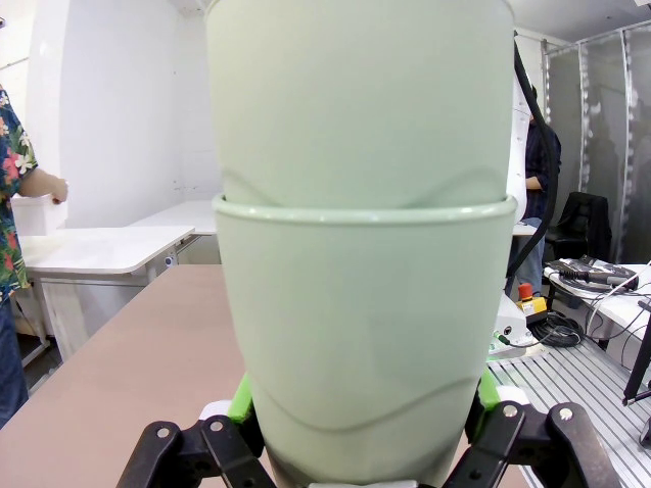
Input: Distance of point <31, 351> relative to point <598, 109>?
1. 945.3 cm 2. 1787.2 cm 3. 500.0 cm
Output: 3
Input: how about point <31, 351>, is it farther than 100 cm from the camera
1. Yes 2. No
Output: 1
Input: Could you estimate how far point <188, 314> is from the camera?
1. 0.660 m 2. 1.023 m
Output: 1
